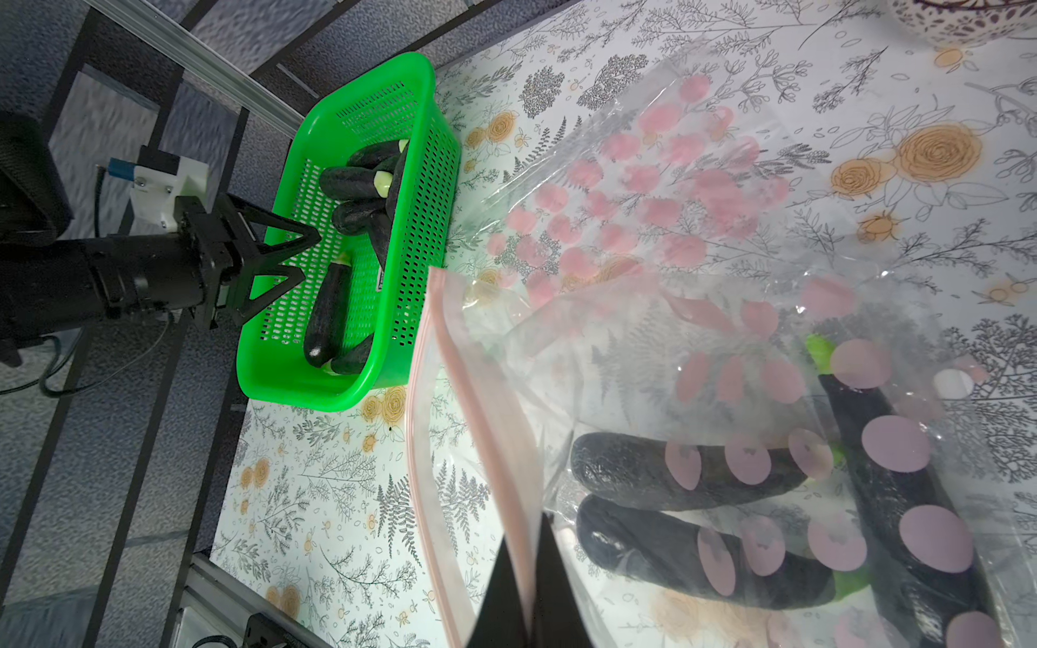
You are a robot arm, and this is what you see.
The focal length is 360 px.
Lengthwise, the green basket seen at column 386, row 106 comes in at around 37.3 cm.
